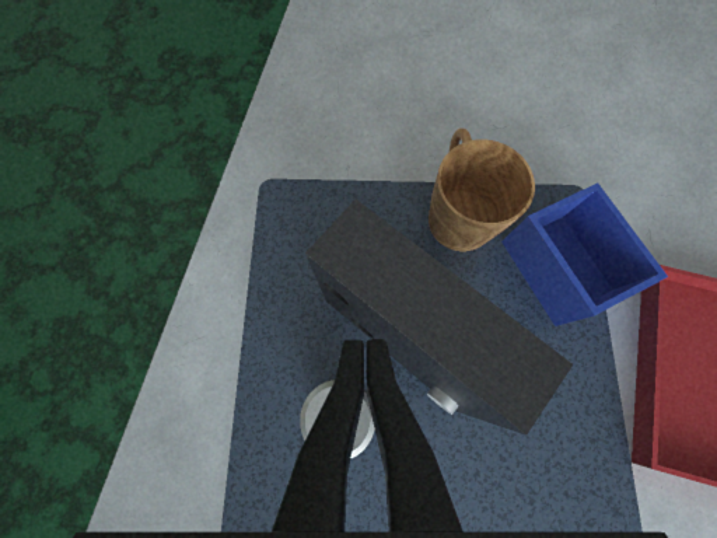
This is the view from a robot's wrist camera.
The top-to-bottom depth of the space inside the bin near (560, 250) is 66 millimeters.
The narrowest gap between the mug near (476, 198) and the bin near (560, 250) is 8 millimeters.
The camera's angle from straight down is 16°.
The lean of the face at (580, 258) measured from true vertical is 89°.
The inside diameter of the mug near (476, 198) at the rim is 86 millimeters.
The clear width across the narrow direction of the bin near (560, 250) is 71 millimeters.
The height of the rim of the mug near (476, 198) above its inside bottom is 86 millimeters.
